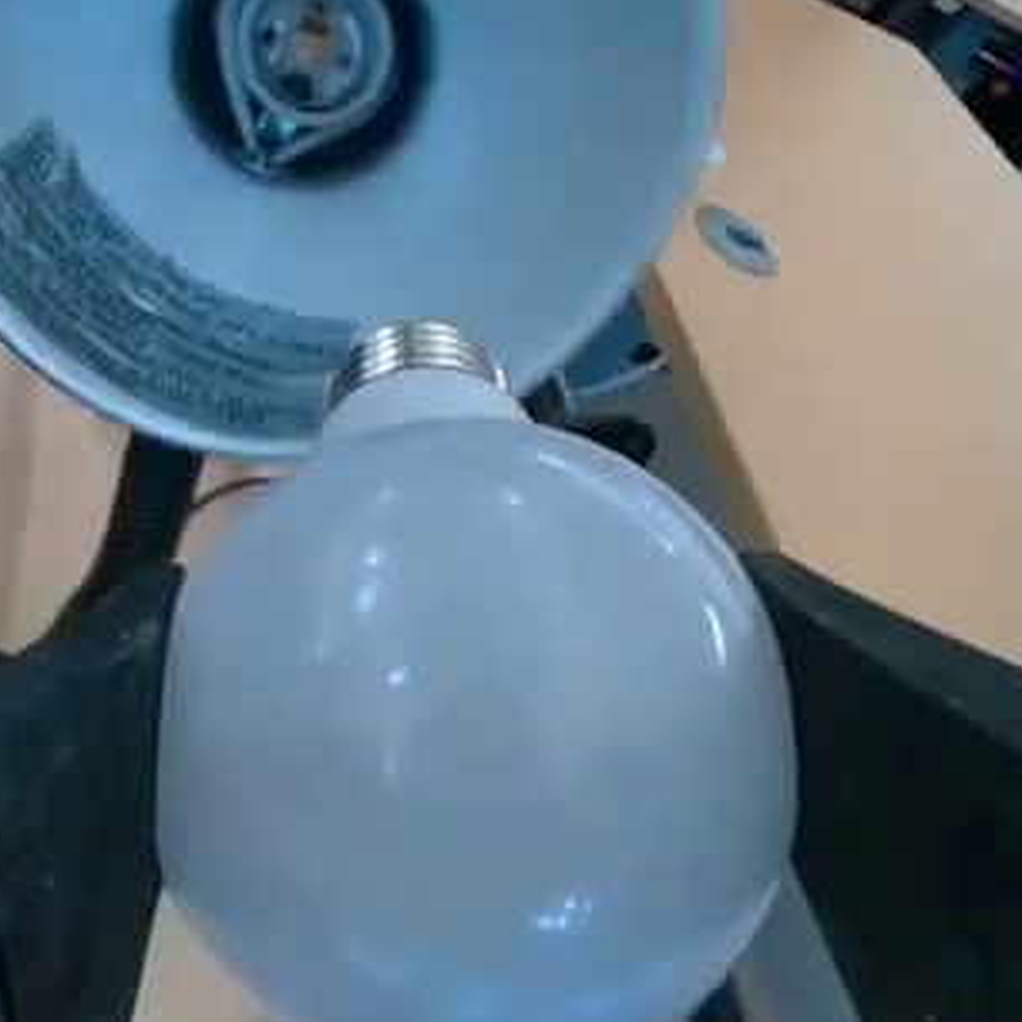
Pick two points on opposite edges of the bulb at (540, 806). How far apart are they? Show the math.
Physical size: about 5.5 cm
Opposite edges: (203, 555), (739, 955)
Size in pixels = sqrt((739 - 203)^2 + (955 - 555)^2) = 669 px
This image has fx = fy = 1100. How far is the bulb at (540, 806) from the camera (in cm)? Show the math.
Distance from the camera = focal length * physical size / size in pixels = 1100 * 5.5 / 669 = 9.0 cm
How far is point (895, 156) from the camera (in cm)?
122.5
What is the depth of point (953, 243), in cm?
111.3
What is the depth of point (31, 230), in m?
0.20
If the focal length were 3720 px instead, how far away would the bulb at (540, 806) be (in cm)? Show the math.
Distance from the camera = focal length * physical size / size in pixels = 3720 * 5.5 / 669 = 30.6 cm
